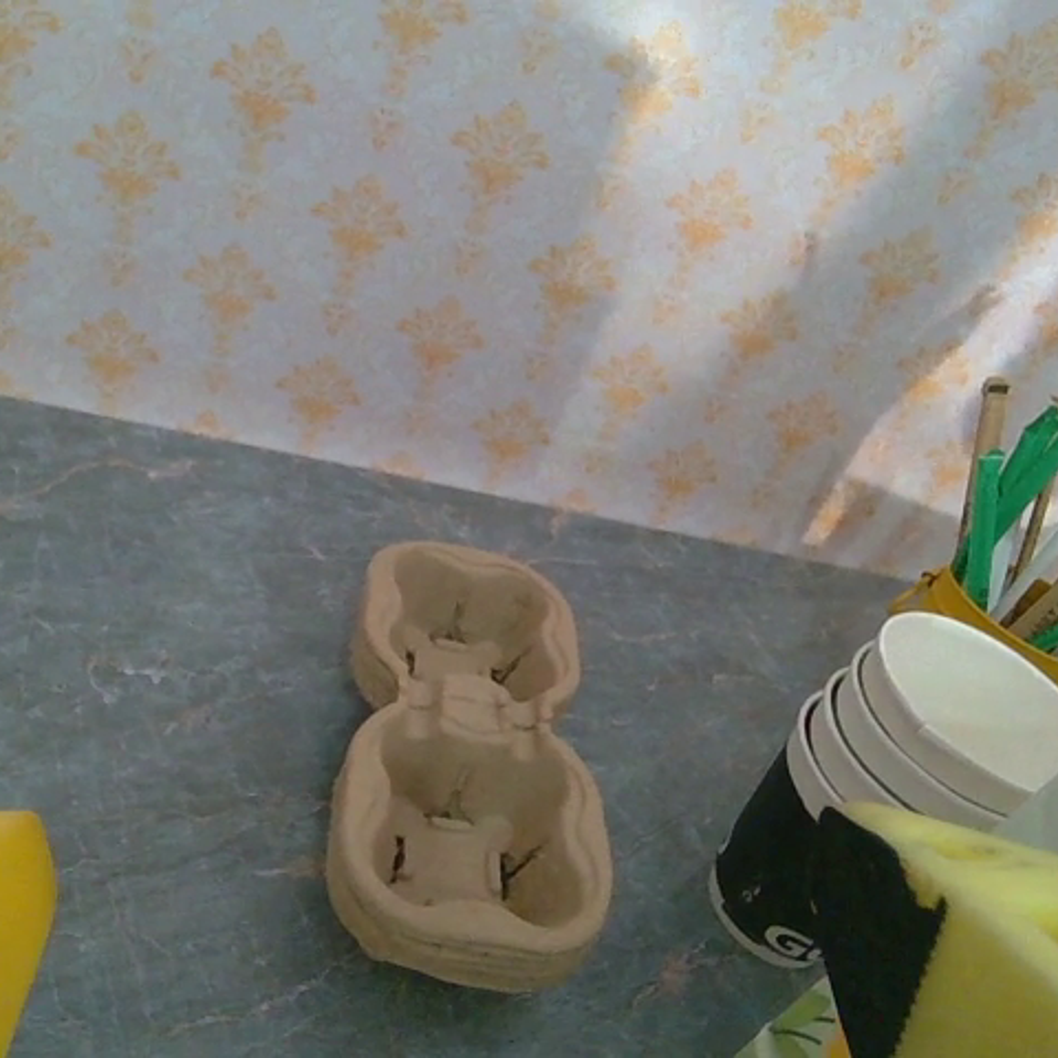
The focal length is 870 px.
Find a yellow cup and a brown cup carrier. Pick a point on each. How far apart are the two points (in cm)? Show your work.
Yellow cup: pixel (937, 594), depth: about 49.8 cm
Brown cup carrier: pixel (466, 836), depth: about 36.9 cm
Offset across the image: about 29.6 cm
Depth offset = 49.8 - 36.9 = 12.9 cm
Total distance = sqrt(offset across the image^2 + depth offset^2) = sqrt(29.6^2 + 12.9^2) = 32.3 cm
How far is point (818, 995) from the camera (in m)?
0.284
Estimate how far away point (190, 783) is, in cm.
38.5
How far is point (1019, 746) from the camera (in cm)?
30.7
